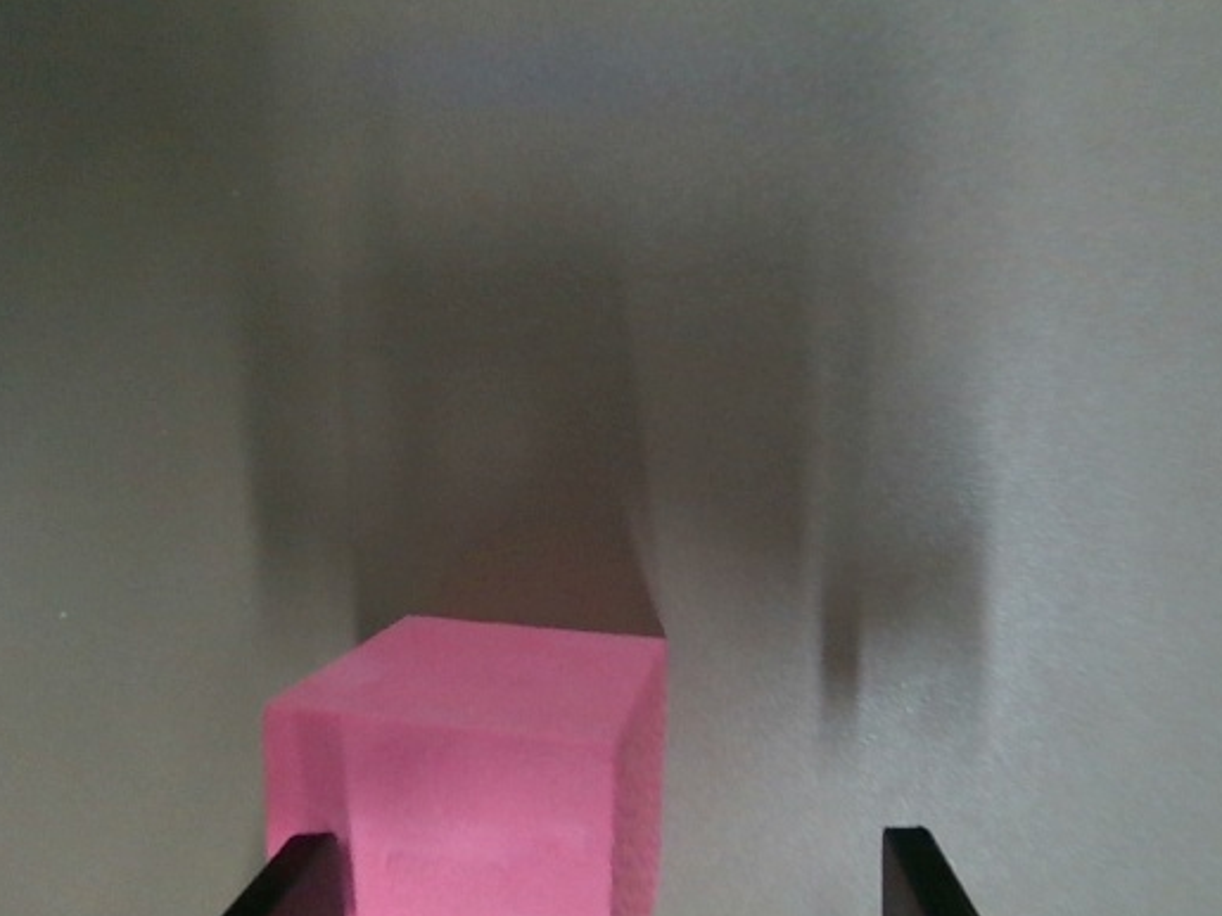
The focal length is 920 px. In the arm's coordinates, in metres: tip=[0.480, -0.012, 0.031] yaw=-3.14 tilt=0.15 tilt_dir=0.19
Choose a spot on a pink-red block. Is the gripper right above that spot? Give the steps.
Pink-red block: at (482, 827)
Going straight down, the gripper lands at: (614, 843)
Error right in the picture ≈ -0.017 m
Error up in the picture ≈ 0.013 m
Picture right, in the arm's axes = (cos(yaw), sin(yaw)) = (cos(-3.14), sin(-3.14)) = (-1.000, -0.002)
Picture up, in the arm's axes = (-sin(yaw), cos(yaw)) = (0.002, -1.000)
Move = error right × picture right + error up × picture up = -0.017 × (-1.000, -0.002) + 0.013 × (0.002, -1.000) = (0.017, -0.013) m
Target = tip + move = (0.480, -0.012) + (0.017, -0.013) = (0.497, -0.025) m
Distance to move = √(0.017² + (-0.013)²) = 0.021 m
Lined up (within 0.02 m)? 0.021 ≥ 0.02, so no
